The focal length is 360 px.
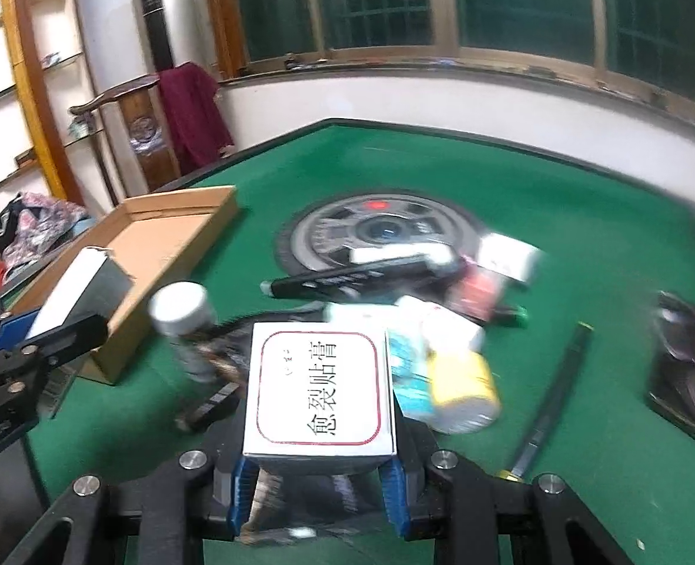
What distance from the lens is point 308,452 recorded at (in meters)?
0.074

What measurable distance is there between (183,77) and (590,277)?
124.1cm

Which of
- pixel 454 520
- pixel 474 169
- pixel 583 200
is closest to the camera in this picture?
pixel 454 520

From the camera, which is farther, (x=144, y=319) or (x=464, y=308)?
(x=144, y=319)

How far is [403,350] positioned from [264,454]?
0.128m

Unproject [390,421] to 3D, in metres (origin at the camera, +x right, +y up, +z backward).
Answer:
(0.010, -0.032, -0.081)

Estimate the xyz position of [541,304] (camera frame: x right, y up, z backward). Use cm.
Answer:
(16.5, -1.6, -27.6)

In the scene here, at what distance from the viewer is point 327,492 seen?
0.169 metres

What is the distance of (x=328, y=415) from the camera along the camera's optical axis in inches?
3.15

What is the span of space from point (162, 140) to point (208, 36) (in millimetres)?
1042

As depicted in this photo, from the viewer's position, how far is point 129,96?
93.6 centimetres

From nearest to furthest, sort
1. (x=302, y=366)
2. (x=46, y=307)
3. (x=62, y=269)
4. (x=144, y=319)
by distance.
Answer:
(x=302, y=366), (x=46, y=307), (x=144, y=319), (x=62, y=269)

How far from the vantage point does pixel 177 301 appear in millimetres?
188

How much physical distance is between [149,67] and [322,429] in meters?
2.040

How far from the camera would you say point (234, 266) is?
1.180 feet

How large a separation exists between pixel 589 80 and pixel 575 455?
1333mm

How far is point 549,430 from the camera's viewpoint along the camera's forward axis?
0.599 ft

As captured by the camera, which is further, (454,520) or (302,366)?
(302,366)

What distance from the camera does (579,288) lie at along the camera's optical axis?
288mm

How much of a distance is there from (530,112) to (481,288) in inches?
45.53

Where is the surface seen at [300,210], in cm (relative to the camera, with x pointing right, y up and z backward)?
(-5.7, 8.9, -44.4)

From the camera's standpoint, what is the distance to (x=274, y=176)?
0.565 metres

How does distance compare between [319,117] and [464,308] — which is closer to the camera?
[464,308]
